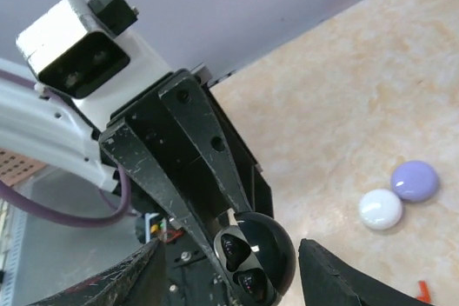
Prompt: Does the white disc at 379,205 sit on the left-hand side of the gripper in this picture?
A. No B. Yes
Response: A.

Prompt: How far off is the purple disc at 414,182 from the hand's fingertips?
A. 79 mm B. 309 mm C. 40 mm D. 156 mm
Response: B.

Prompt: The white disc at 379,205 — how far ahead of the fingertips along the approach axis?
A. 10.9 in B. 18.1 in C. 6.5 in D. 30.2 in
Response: C.

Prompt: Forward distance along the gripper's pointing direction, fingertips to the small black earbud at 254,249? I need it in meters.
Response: 0.006 m.

